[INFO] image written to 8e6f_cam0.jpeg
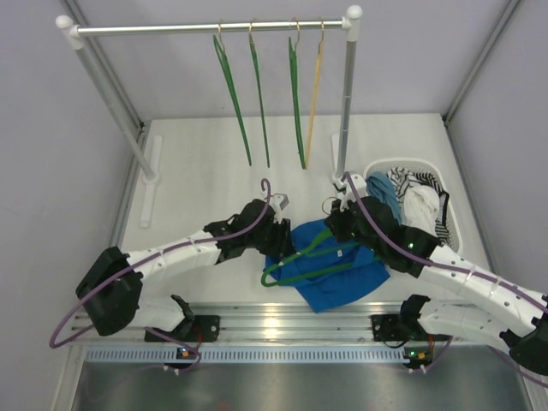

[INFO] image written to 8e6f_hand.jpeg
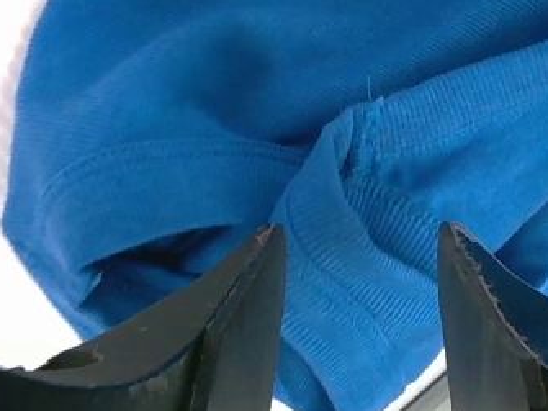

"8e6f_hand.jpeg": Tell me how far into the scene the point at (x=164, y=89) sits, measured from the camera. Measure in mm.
178 mm
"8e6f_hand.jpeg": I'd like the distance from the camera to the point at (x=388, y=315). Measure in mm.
184 mm
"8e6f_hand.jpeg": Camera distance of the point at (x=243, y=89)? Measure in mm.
188 mm
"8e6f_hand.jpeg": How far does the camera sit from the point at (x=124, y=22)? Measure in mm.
179 mm
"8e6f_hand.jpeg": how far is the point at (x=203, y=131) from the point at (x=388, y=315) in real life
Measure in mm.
74 mm
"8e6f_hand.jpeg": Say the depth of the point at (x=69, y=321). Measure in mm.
180 mm
